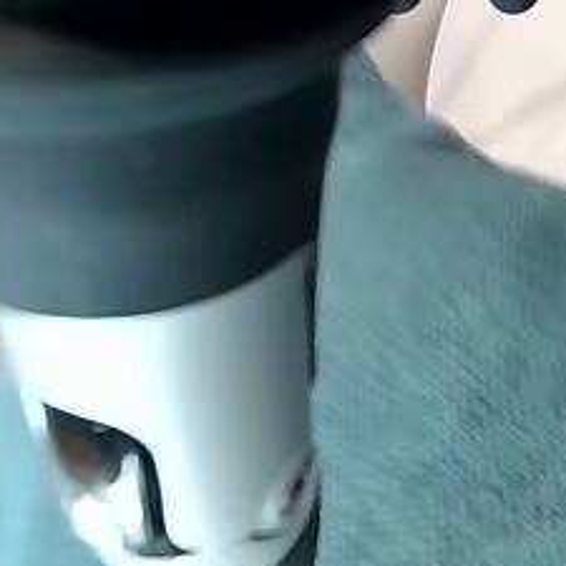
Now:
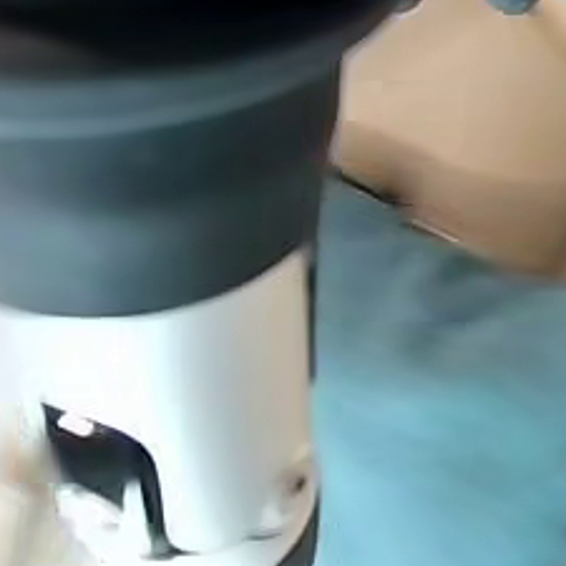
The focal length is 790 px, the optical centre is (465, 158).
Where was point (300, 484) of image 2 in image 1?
on the gripper
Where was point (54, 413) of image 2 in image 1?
on the gripper
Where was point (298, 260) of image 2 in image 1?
on the gripper
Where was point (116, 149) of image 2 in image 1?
on the gripper
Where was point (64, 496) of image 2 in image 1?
on the gripper
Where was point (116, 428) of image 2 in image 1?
on the gripper
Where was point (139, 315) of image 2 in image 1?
on the gripper
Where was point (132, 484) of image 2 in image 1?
on the gripper
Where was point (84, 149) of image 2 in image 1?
on the gripper
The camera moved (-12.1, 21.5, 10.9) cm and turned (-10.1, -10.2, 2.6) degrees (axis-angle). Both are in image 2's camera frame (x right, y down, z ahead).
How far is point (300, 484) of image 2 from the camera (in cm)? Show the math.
In image 1: it moves with the camera, so can't triangulate
Estimated depth ≈ 8.9 cm
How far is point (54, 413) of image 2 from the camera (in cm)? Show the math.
In image 1: it moves with the camera, so can't triangulate
Estimated depth ≈ 7.6 cm
